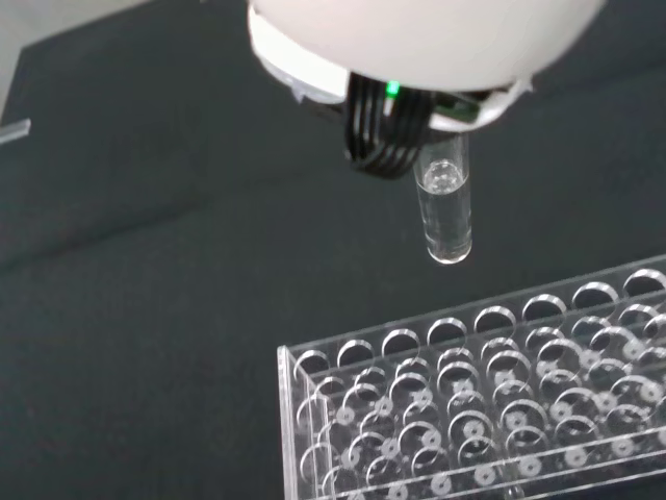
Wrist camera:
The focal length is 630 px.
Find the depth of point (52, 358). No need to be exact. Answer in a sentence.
Relative to the camera, point (52, 358) sits at a depth of 47 centimeters.
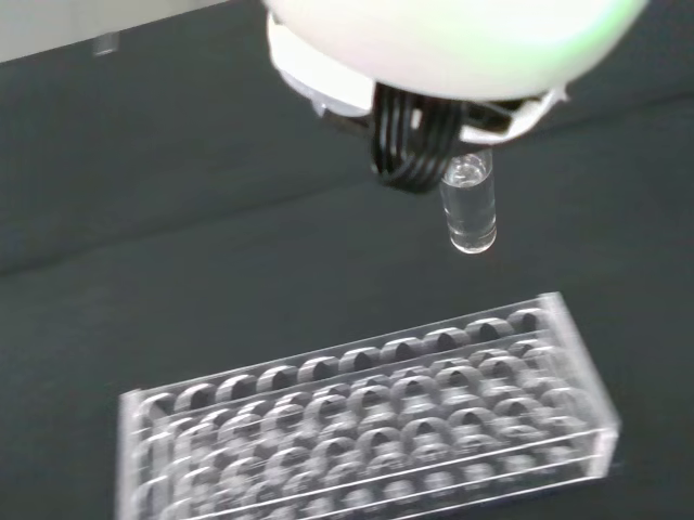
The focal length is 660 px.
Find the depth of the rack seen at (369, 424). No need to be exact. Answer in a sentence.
Relative to the camera, the rack seen at (369, 424) sits at a depth of 41 centimeters.
